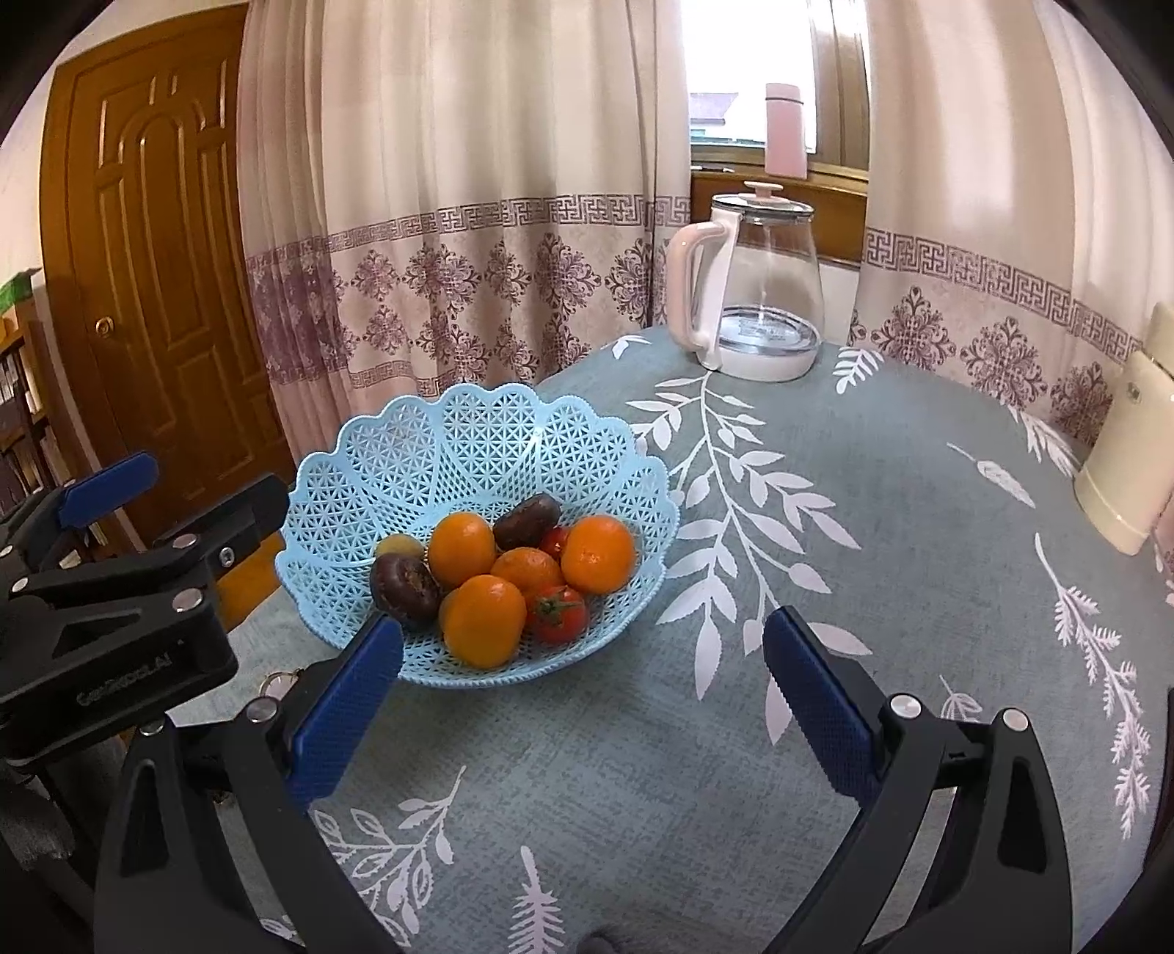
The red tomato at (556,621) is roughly 0.026 meters across.
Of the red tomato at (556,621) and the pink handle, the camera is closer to the red tomato.
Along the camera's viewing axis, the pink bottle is 0.473 meters out.
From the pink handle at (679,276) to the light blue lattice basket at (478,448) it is 0.244 meters.
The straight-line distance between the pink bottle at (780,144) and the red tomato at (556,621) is 0.691 meters.
